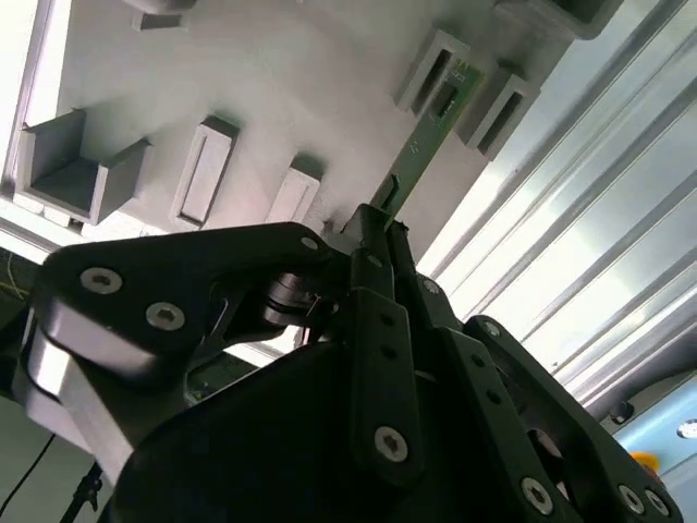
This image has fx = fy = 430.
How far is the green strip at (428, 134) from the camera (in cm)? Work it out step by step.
Physical span ≈ 5.7 cm
Edge pixels: (382, 208), (471, 67)
Span in pixels = sqrt((471 - 382)^2 + (208 - 67)^2) = 167 px
Depth = focal length * physical span / span in pixels = 430 * 5.7 / 167 = 14.7 cm
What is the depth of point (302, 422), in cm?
6.9
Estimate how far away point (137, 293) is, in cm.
7.3
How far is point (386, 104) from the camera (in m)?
0.207
